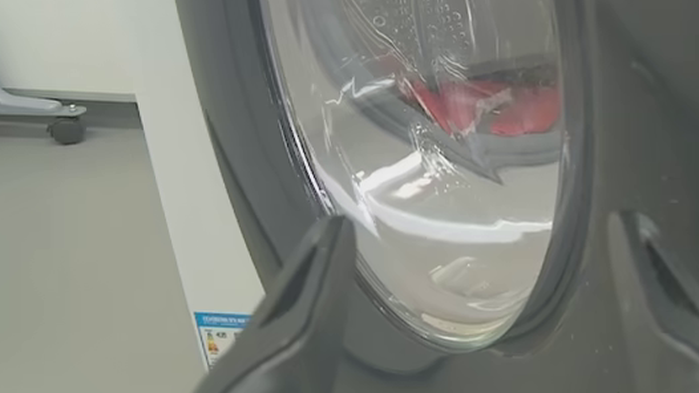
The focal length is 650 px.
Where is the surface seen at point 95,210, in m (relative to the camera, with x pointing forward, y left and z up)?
(0.884, 0.311, -0.015)

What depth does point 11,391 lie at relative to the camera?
0.67 m

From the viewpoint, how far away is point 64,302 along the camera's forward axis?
29.87 inches

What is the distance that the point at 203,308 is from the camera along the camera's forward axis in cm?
56.3

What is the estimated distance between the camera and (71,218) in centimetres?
87.3

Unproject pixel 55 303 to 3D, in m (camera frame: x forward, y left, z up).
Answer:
(0.760, 0.303, -0.110)

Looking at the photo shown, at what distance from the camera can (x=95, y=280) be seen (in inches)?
30.77

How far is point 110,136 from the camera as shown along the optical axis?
103.1 centimetres

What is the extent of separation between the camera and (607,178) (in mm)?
122

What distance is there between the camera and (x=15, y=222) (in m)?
0.88

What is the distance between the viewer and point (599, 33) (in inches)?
4.43
